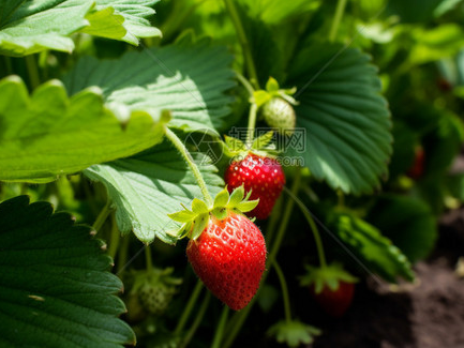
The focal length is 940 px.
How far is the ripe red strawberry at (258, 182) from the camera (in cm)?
38.2
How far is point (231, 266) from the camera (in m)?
0.356
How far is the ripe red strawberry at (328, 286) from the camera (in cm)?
46.7
